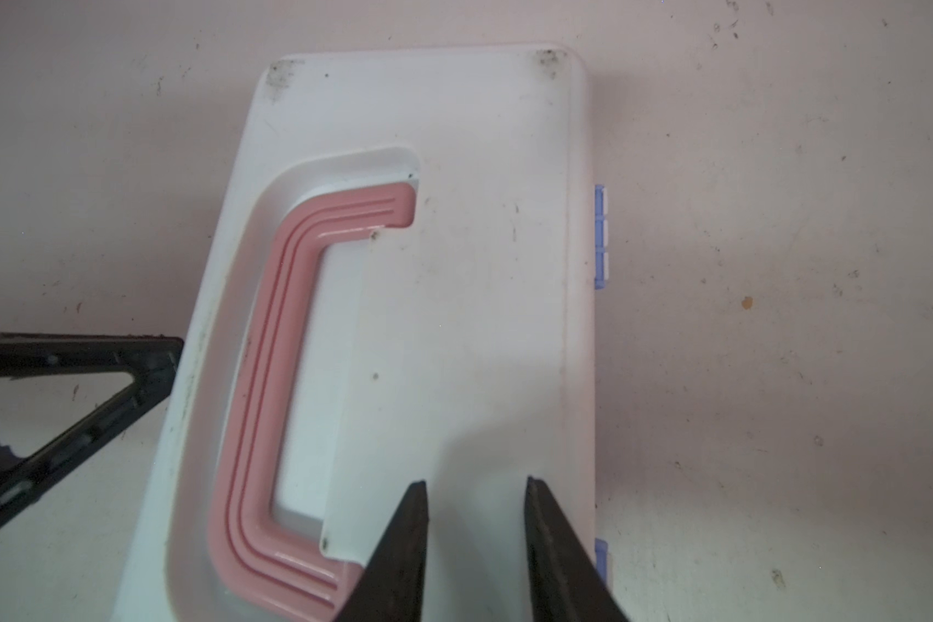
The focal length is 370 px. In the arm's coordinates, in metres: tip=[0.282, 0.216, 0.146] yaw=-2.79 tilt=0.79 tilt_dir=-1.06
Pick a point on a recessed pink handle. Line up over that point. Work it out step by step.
Recessed pink handle: at (264, 390)
Where the gripper would land: (469, 496)
Gap right in the picture ≈ -0.069 m
Gap up in the picture ≈ 0.027 m
Picture right, in the arm's axes = (cos(yaw), sin(yaw)) = (cos(-2.79), sin(-2.79)) = (-0.939, -0.344)
Picture up, in the arm's axes = (-sin(yaw), cos(yaw)) = (0.344, -0.939)
Move = gap right × picture right + gap up × picture up = -0.069 × (-0.939, -0.344) + 0.027 × (0.344, -0.939) = (0.074, -0.002) m
New position = tip + move = (0.282, 0.216) + (0.074, -0.002) = (0.356, 0.214) m
Distance to move = √(0.074² + (-0.002)²) = 0.074 m
Lined up to begin with (within 0.02 m)? 0.074 ≥ 0.02, so no
